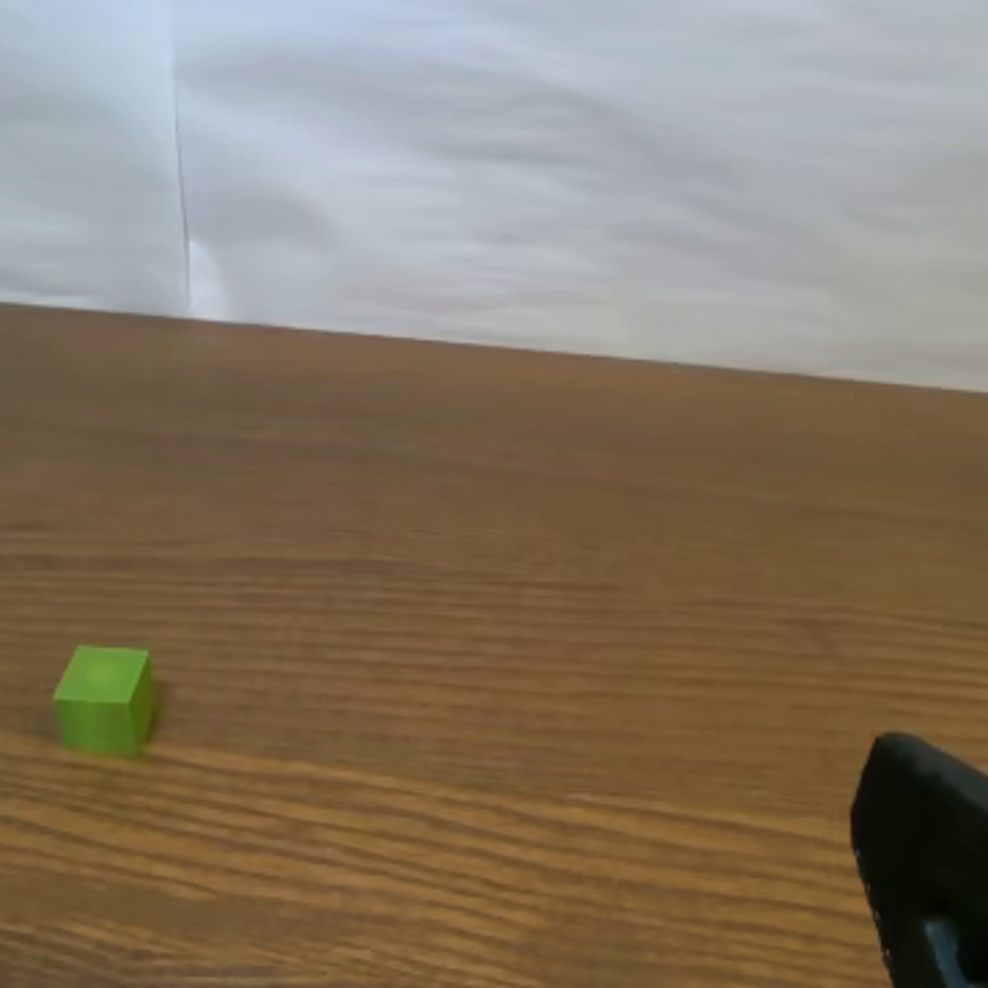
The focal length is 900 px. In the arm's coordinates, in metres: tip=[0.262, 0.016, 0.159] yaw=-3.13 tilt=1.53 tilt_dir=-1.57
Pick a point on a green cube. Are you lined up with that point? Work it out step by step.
Green cube: pixel (105, 698)
Where the gripper would land if lowered straight down: below the picture
Gap right in the picture ≈ -0.099 m
Gap up in the picture ≈ 0.159 m
Picture right, in the arm's axes = (cos(yaw), sin(yaw)) = (cos(-3.13), sin(-3.13)) = (-1.000, -0.012)
Picture up, in the arm's axes = (-sin(yaw), cos(yaw)) = (0.012, -1.000)
Move = gap right · picture right + gap up · picture up = -0.099 · (-1.000, -0.012) + 0.159 · (0.012, -1.000) = (0.101, -0.158) m
Target = tip + move = (0.262, 0.016) + (0.101, -0.158) = (0.363, -0.142) m
Length of the move = √(0.101² + (-0.158)²) = 0.188 m
Lined up (within 0.02 m)? 0.188 ≥ 0.02, so no
